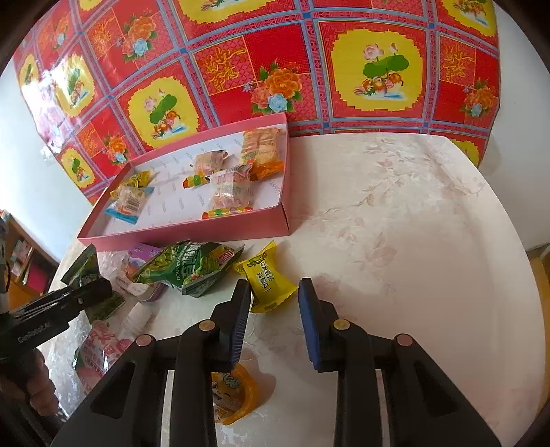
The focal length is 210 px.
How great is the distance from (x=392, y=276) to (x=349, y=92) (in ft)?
0.696

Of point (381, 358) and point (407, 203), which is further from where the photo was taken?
point (407, 203)

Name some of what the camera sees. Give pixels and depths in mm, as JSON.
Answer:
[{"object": "orange jelly cup", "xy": [234, 392], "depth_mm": 86}, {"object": "yellow wrapped snack", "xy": [266, 279], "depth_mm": 124}]

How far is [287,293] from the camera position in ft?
0.403

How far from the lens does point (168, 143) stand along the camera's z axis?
0.281 m

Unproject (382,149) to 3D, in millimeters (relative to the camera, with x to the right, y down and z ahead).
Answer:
(119, -91, 200)

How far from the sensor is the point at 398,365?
0.052 meters

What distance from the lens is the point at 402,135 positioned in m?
0.211

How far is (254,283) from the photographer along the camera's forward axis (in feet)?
0.404

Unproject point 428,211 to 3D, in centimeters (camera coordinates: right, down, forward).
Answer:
(12.4, -1.6, 13.7)

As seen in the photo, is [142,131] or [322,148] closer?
[322,148]

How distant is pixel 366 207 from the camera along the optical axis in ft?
0.521

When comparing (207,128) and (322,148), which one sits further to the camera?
(207,128)

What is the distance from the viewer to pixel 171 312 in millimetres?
141

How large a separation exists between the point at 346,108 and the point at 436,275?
0.706 ft

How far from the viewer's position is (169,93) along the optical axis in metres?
0.216

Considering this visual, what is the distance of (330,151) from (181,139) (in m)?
0.215

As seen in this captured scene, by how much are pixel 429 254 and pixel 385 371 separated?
9.5cm
